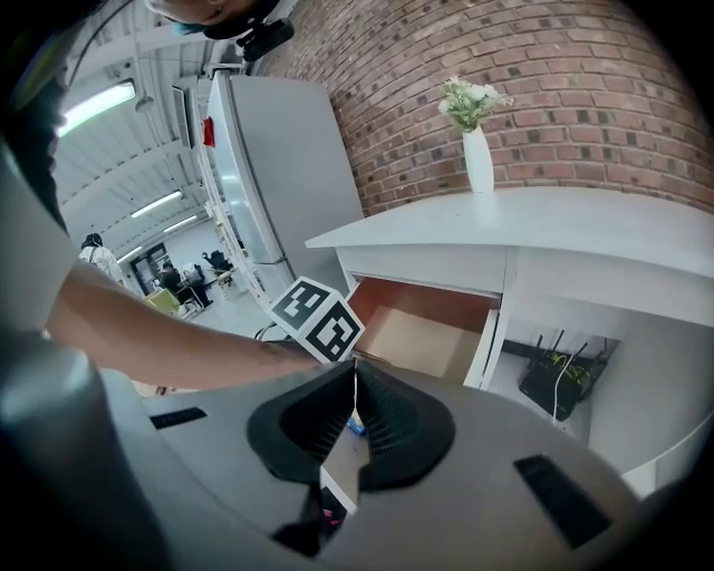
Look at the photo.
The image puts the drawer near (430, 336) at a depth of 32.4 cm.
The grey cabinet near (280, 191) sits 57.6 cm from the camera.
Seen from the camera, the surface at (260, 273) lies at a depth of 88.6 cm.
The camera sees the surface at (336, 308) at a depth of 18.3 cm.
